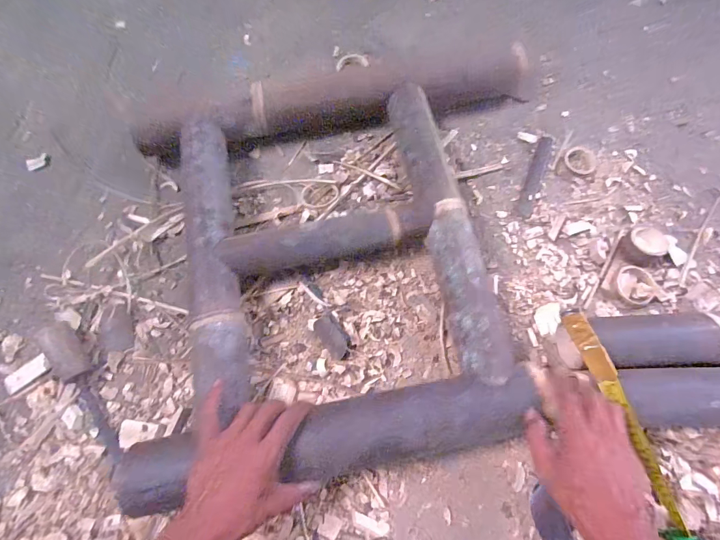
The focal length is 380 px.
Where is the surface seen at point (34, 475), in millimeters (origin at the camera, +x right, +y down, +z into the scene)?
(-403, 255, 471)

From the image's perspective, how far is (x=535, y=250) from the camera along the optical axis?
1.908 feet

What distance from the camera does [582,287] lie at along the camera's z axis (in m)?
0.561

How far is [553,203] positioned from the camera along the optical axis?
61.0cm

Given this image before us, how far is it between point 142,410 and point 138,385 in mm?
35

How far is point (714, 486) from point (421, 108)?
61.7 cm

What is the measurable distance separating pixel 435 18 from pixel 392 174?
36.4 centimetres

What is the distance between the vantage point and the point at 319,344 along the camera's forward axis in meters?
0.534

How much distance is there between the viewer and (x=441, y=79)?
671mm

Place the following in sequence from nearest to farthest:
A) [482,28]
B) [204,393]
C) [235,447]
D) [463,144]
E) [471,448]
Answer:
[235,447], [204,393], [471,448], [463,144], [482,28]

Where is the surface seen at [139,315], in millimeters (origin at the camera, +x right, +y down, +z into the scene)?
(-316, 66, 546)

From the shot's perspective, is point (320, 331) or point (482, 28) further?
point (482, 28)

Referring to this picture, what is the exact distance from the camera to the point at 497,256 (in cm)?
57.8

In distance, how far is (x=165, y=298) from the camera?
567 mm

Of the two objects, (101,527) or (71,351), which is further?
(71,351)

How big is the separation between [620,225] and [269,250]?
0.543 m

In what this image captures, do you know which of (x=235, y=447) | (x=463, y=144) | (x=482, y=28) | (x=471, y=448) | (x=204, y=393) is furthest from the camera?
(x=482, y=28)

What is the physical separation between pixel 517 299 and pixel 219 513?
0.452 m

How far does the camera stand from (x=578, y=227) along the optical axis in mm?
592

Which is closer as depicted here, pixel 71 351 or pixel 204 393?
pixel 204 393

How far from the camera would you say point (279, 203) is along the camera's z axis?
0.626 meters

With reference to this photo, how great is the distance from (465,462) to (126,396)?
45.8 cm

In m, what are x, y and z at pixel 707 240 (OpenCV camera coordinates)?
(0.537, -0.046, 0.587)
